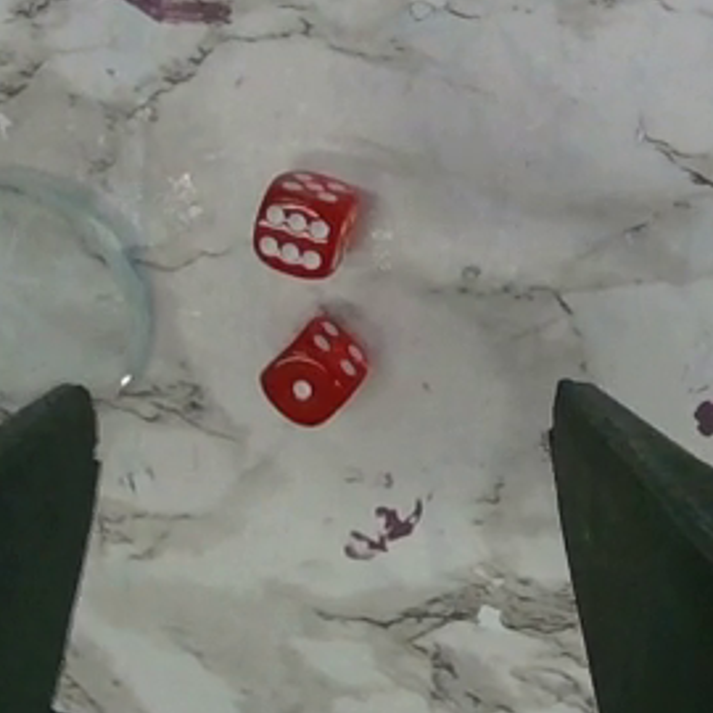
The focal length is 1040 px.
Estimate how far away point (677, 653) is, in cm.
9.0
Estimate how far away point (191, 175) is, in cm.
23.2
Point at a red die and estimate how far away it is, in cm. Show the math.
Pixel: (318, 373)
Opposite edges: (281, 409), (352, 338)
Size in the image = √((352 − 281)² + (409 − 338)²) = 100 px
True size ≈ 2.2 cm
Depth = focal length × true size / size in the image = 1040 × 2.2 / 100 = 22.9 cm
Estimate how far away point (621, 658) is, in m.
0.110
